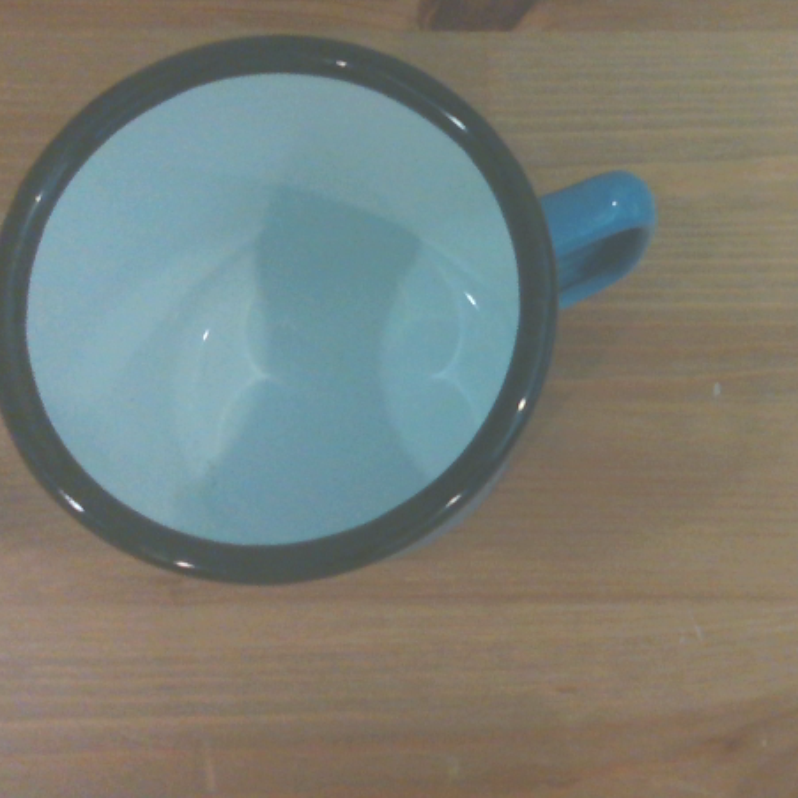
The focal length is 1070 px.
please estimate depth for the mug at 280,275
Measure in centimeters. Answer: approx. 24.5 centimeters
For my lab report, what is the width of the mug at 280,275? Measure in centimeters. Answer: approx. 8.9 centimeters
